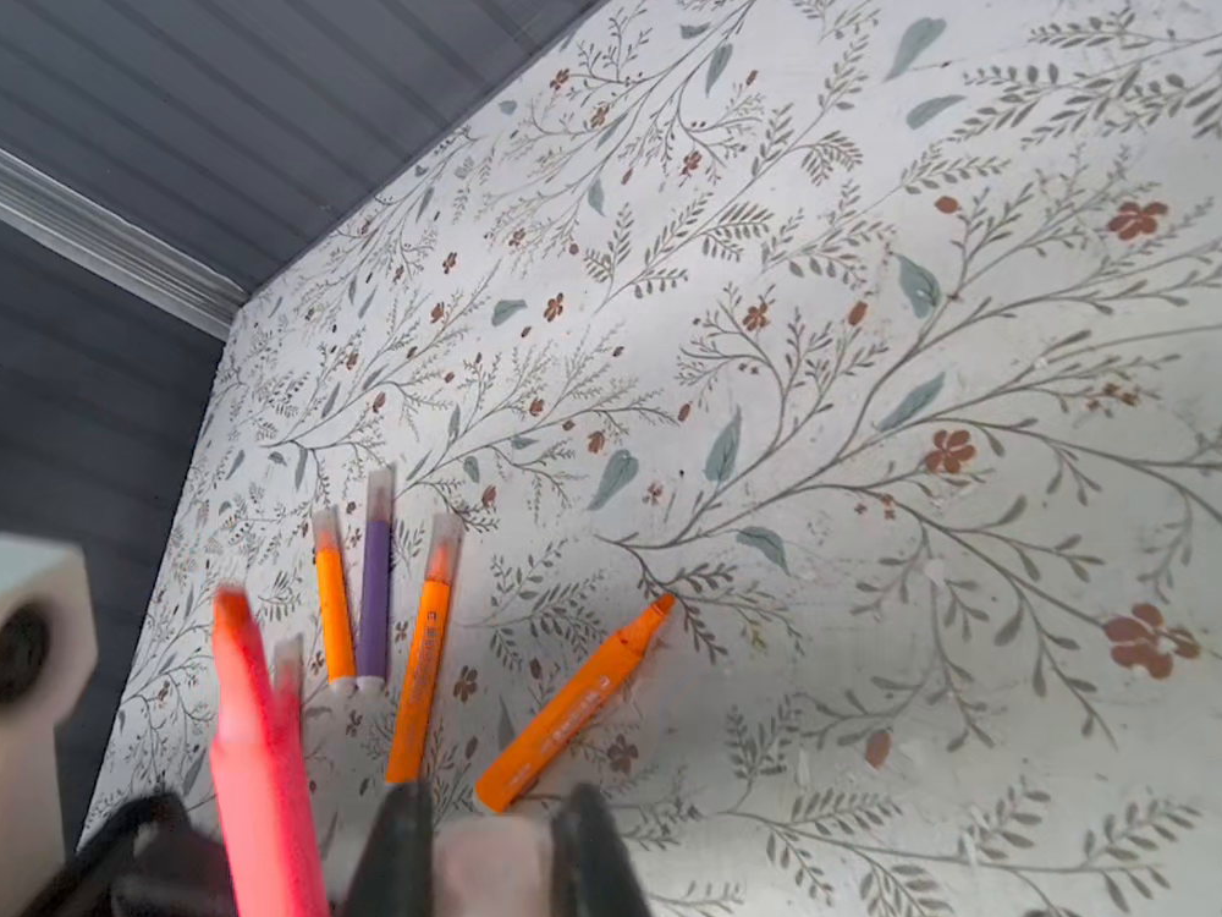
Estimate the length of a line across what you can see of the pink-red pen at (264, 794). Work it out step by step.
Physical size ≈ 1.5 cm
Endpoints: (217, 801), (308, 789)
Size in pixels = sqrt((308 - 217)^2 + (801 - 789)^2) = 92 px
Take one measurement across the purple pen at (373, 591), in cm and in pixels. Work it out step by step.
Physical size ≈ 12.8 cm
Endpoints: (372, 681), (376, 471)
Size in pixels = sqrt((376 - 372)^2 + (681 - 471)^2) = 210 px
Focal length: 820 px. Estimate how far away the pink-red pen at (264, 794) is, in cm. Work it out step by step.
Depth = focal length * physical size / size in pixels = 820 * 1.5 / 92 = 13.4 cm
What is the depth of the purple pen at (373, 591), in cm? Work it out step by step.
Depth = focal length * physical size / size in pixels = 820 * 12.8 / 210 = 50.0 cm
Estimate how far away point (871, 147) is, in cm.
35.9
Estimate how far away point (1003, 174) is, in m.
0.307
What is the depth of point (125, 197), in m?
0.869
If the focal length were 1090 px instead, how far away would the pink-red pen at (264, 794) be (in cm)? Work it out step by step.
Depth = focal length * physical size / size in pixels = 1090 * 1.5 / 92 = 17.8 cm
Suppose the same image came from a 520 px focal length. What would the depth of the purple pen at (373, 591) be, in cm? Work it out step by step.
Depth = focal length * physical size / size in pixels = 520 * 12.8 / 210 = 31.7 cm
